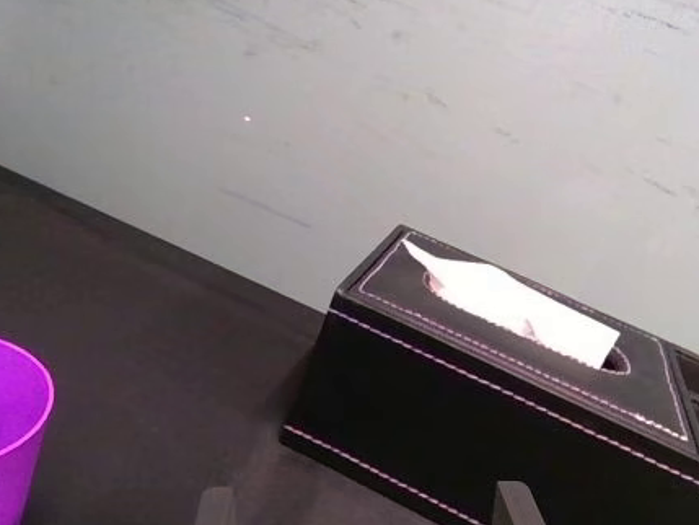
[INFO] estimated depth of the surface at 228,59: 71.0 cm
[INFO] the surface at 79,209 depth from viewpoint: 49.1 cm
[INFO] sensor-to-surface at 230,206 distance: 76.5 cm
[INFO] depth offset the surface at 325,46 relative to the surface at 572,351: 35.9 cm
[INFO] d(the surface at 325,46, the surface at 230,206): 21.4 cm
